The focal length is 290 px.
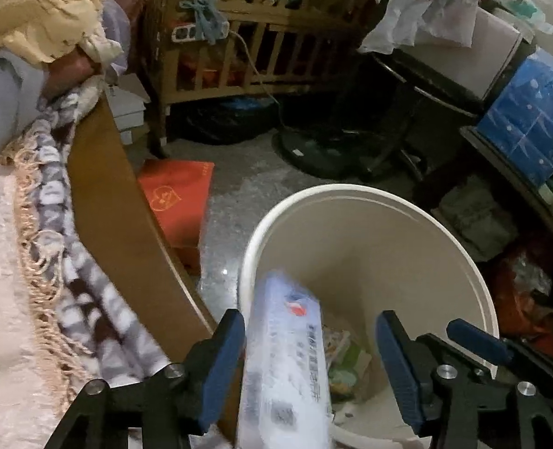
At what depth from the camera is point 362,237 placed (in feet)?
1.152

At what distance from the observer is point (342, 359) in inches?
15.87

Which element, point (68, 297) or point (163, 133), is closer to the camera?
point (68, 297)

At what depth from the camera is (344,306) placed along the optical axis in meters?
0.443

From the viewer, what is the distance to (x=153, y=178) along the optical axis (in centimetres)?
73.8

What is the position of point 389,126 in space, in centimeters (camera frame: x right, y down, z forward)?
(49.6, -45.2, 116.7)

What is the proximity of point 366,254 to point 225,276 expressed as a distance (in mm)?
449

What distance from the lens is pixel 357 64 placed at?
0.890 meters

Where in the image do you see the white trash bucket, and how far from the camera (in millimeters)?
(462, 270), 277 millimeters

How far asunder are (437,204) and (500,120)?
1.254 ft

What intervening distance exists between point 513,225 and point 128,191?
968 mm

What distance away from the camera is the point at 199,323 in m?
0.179

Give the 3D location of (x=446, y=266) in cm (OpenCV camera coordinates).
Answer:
(20.1, 4.7, 29.5)

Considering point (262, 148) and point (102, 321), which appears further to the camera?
point (262, 148)

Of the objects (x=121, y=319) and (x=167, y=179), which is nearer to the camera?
(x=121, y=319)

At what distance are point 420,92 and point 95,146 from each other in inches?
35.92

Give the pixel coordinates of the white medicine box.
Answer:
(288,390)

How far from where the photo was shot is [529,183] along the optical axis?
56.7 cm

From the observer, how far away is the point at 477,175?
2.459 ft
